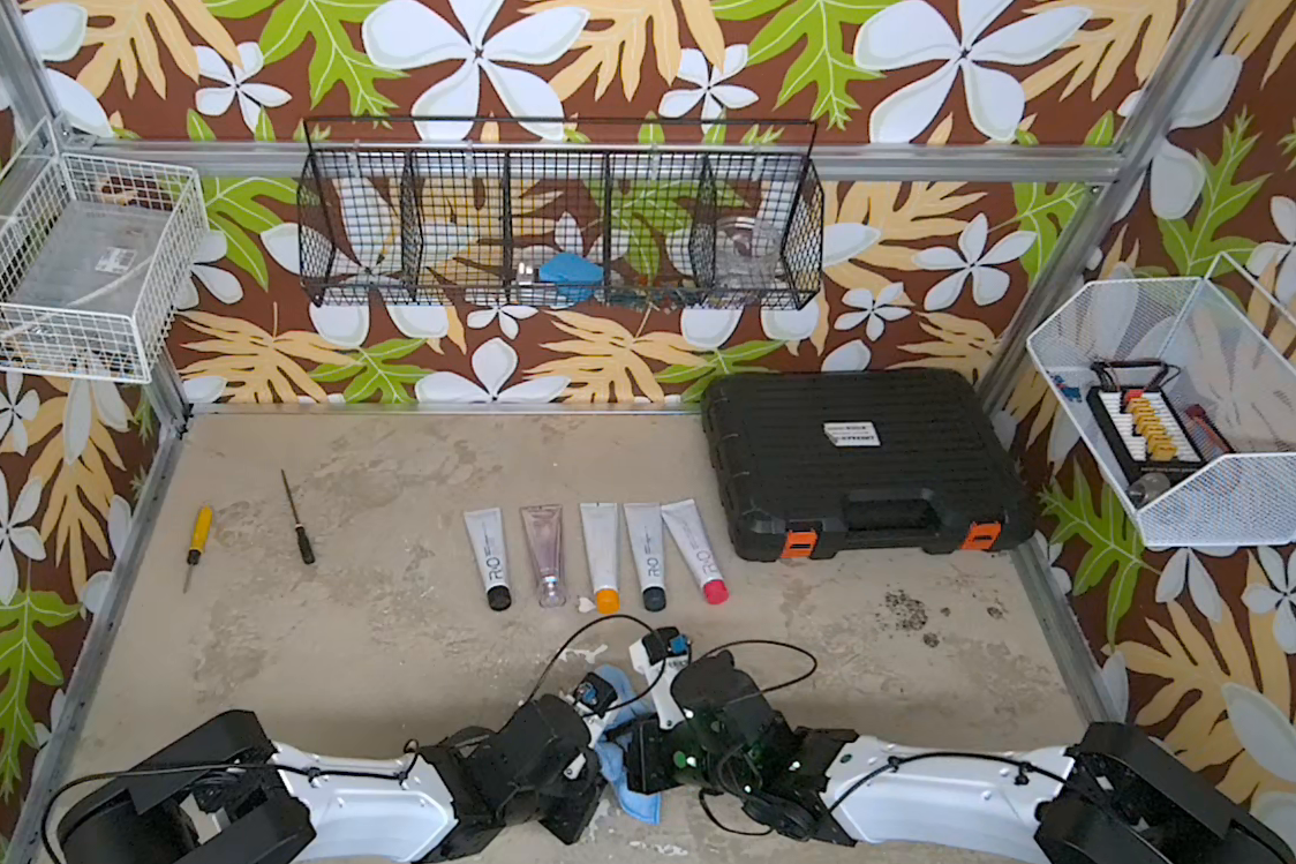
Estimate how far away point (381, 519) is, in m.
1.117
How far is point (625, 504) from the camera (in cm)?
111.5
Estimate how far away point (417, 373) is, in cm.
123.3
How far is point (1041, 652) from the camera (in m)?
0.995
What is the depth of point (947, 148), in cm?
95.8
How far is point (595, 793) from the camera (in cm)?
77.6
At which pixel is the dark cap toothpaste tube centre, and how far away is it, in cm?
(646, 527), 108.0 cm
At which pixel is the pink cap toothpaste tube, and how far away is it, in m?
(683, 516), 1.109 m
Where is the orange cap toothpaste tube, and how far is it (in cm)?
(600, 519), 109.7 cm
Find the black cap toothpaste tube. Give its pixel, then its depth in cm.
(484, 525), 109.1 cm
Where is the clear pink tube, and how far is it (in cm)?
(544, 524), 110.6 cm
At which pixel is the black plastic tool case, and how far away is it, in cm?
(823, 461), 110.1 cm
